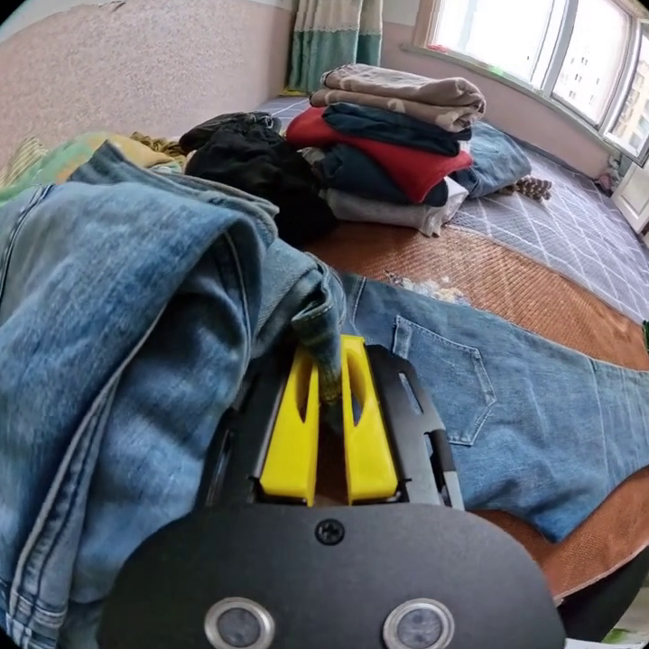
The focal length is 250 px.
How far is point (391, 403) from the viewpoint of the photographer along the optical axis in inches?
3.28

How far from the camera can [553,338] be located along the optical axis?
445 mm

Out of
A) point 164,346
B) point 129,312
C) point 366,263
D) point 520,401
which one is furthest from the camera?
point 366,263

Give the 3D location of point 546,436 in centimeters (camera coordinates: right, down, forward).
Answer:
(37.0, 18.2, 29.7)

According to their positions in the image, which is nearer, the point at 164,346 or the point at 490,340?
the point at 164,346

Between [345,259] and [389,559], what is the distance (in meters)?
0.485

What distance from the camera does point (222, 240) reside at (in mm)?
98

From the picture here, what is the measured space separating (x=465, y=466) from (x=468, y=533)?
0.322m

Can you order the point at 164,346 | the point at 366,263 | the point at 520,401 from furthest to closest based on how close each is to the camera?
the point at 366,263, the point at 520,401, the point at 164,346

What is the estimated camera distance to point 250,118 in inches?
26.79

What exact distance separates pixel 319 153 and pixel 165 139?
0.697 m

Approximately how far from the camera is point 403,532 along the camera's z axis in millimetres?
43

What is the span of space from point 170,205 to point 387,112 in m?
0.517

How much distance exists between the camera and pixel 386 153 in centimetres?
42.1

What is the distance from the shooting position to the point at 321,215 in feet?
1.552

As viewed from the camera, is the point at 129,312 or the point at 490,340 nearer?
the point at 129,312

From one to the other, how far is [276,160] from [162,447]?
0.533 metres

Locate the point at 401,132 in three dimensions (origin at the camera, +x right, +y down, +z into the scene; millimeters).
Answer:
(150, -387, 414)

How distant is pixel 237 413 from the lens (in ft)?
0.262

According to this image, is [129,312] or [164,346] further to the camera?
[164,346]

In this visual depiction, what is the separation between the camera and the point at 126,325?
0.067 meters

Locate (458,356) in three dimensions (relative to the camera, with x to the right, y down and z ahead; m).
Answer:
(0.219, 0.051, 0.378)
